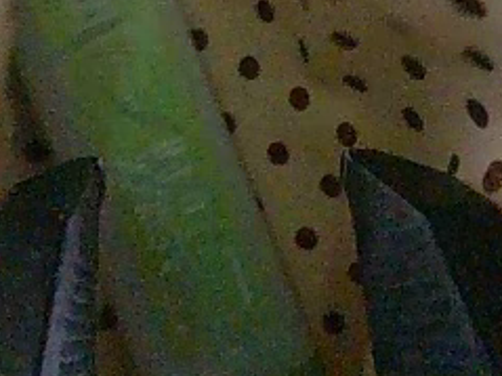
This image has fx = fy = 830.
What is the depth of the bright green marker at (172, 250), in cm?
11.6
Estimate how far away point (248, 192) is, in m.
0.115
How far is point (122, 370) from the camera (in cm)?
11.3
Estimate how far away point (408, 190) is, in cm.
8.3
